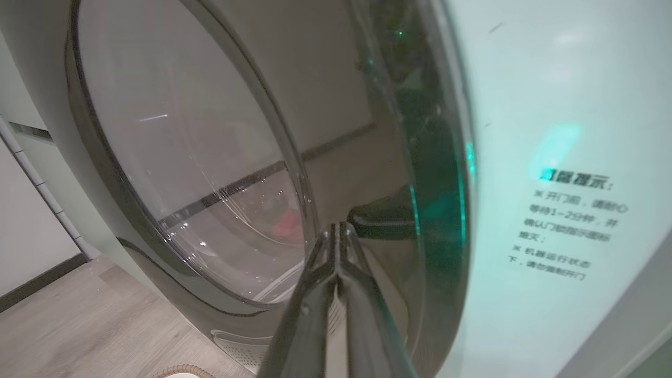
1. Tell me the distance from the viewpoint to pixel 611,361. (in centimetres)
11 centimetres
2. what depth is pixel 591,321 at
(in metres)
0.10 metres
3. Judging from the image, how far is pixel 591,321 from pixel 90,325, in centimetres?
103 centimetres
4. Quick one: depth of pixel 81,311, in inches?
28 inches
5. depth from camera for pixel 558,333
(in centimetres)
11 centimetres
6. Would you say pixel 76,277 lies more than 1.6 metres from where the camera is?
no
